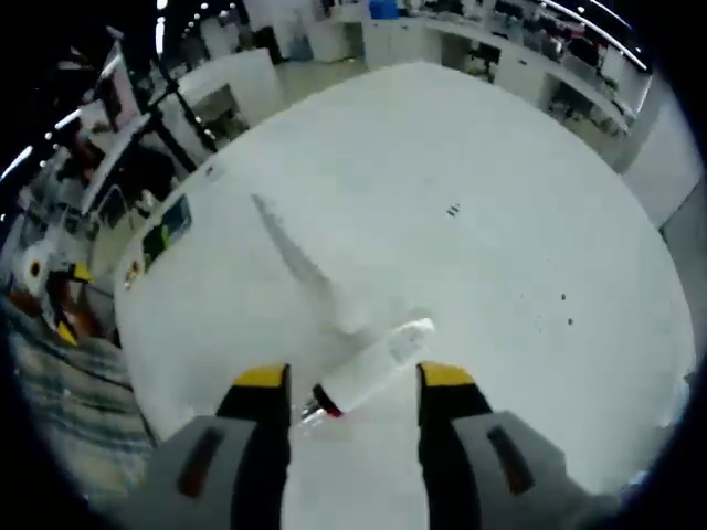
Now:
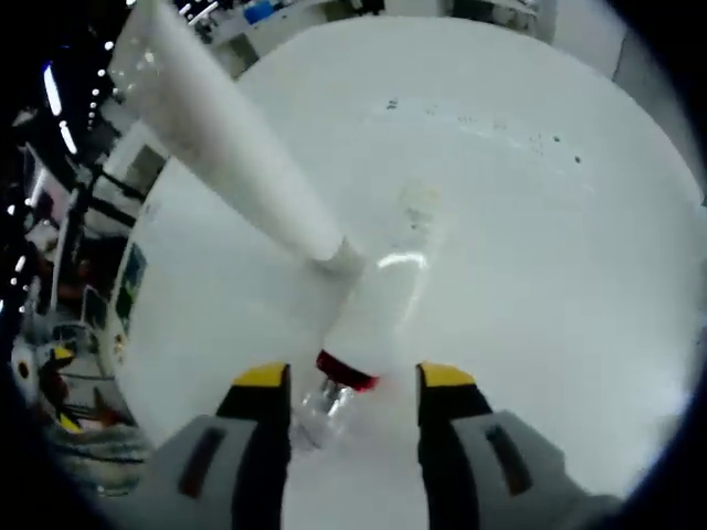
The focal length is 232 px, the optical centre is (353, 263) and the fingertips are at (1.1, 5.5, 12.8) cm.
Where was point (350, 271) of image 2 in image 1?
[358, 337]
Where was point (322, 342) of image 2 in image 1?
[320, 377]
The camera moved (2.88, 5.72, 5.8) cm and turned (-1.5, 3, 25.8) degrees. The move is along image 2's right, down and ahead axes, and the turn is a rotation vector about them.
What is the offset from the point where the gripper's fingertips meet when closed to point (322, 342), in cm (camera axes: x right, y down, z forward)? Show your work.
Match in image 1: (320, 377)
Lens distortion: too large to triangulate
Depth: about 16.1 cm
Right of the camera: about -2.3 cm
Down from the camera: about 5.8 cm
From the fingertips = (right, down, depth) - fingertips = (-2.3, 5.8, 16.1) - (1.1, 5.5, 12.8) = (-3.4, 0.3, 3.3) cm
Between the fingers? no
